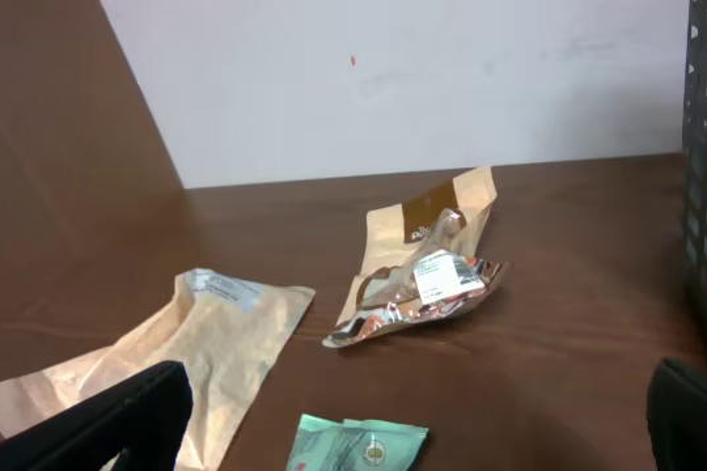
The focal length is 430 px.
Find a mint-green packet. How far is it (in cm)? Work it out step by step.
Location: (355, 445)
Edges: (295, 442), (422, 442)
Size in pixels = 422 - 295 = 127 px
Actual size ≈ 7.5 cm
Depth = focal length × actual size / size in pixels = 430 × 7.5 / 127 = 25.4 cm
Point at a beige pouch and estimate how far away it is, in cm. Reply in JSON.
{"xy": [221, 329], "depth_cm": 34.8}
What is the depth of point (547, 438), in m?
0.26
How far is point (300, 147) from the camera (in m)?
0.66
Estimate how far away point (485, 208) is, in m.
0.43
